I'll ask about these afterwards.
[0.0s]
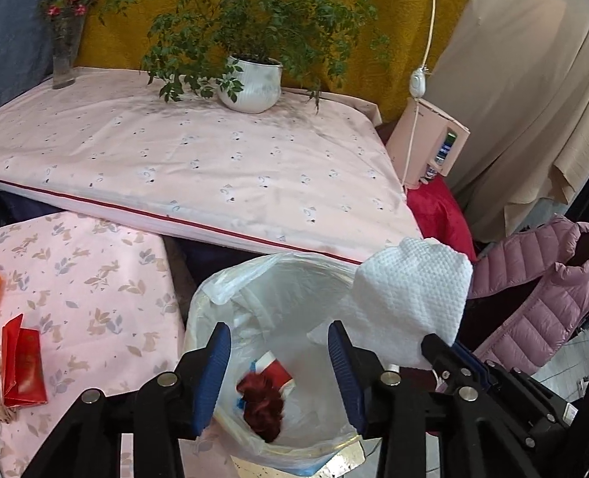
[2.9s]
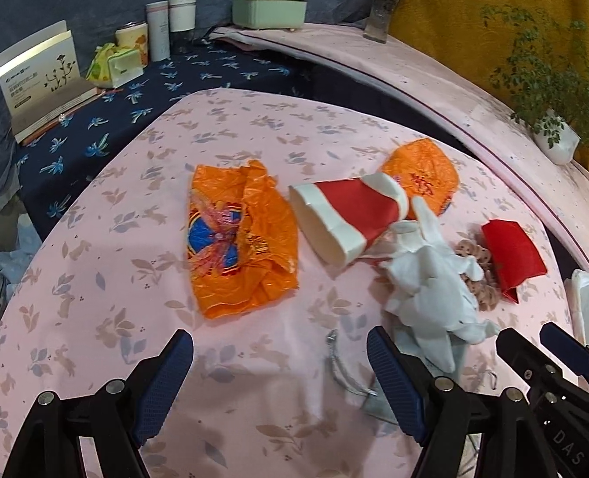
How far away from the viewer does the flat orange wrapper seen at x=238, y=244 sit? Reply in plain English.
Measured from the camera, the flat orange wrapper seen at x=238, y=244 is 0.208 m away.
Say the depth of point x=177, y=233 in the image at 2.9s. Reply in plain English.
The distance from the camera to point x=177, y=233 in the image at 2.9s comes out to 0.222 m.
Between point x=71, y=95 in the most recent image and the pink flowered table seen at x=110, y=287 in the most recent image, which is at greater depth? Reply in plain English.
Of point x=71, y=95 in the most recent image and the pink flowered table seen at x=110, y=287 in the most recent image, the camera is farther from point x=71, y=95 in the most recent image.
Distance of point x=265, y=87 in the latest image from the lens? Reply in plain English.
The image puts point x=265, y=87 in the latest image at a depth of 0.550 m.
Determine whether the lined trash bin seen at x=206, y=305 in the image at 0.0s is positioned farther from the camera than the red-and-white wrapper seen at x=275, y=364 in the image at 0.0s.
nope
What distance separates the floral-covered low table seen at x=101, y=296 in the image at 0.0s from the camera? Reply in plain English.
The z-distance from the camera to the floral-covered low table seen at x=101, y=296 in the image at 0.0s is 0.253 m.
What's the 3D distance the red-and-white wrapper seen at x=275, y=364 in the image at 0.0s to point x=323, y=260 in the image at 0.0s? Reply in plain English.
The 3D distance between the red-and-white wrapper seen at x=275, y=364 in the image at 0.0s and point x=323, y=260 in the image at 0.0s comes to 0.237 m.
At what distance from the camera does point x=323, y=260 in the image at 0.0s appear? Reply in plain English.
Point x=323, y=260 in the image at 0.0s sits 0.357 m from the camera.
